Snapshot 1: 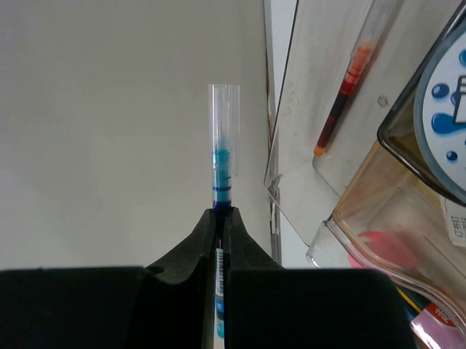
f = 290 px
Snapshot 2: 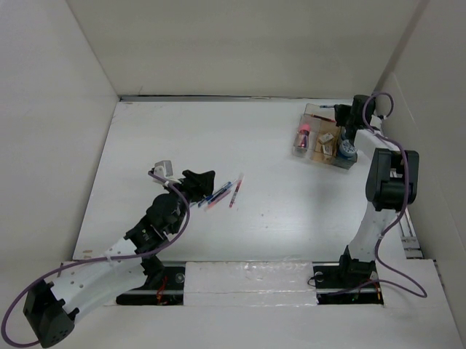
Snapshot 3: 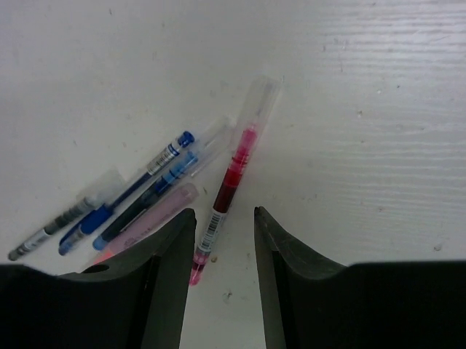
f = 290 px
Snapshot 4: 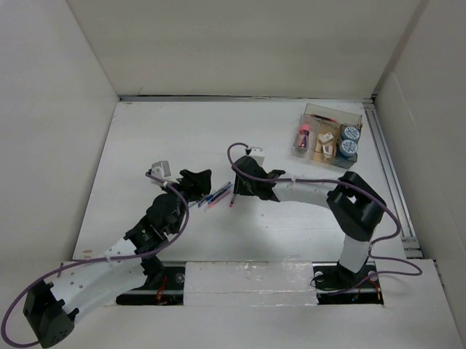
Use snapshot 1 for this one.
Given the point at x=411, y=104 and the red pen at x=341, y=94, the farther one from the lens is the red pen at x=341, y=94.
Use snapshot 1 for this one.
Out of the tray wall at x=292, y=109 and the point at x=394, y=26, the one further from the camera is the tray wall at x=292, y=109.
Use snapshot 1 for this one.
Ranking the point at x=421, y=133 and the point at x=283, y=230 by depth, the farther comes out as the point at x=283, y=230.
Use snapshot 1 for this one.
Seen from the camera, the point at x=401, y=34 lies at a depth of 0.167 meters.
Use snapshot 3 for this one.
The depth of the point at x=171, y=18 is 0.170 meters.
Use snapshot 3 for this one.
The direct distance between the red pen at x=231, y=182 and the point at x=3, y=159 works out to 0.196 meters.
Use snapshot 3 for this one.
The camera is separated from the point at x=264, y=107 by 0.163 meters.
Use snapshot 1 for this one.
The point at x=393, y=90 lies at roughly 0.185 meters from the camera.
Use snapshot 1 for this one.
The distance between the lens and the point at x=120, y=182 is 0.334 meters.
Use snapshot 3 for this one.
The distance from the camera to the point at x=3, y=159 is 0.231 meters.
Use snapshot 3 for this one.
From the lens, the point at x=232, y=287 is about 0.190 meters away.
